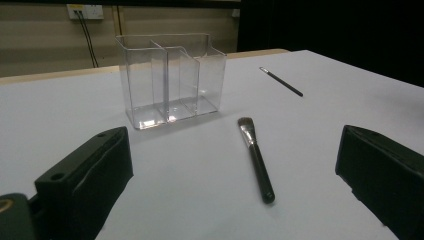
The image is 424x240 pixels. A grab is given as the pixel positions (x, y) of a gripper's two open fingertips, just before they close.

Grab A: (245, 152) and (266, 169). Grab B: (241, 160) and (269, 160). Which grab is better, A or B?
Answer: B

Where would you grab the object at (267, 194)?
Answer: [[239, 152], [266, 152]]

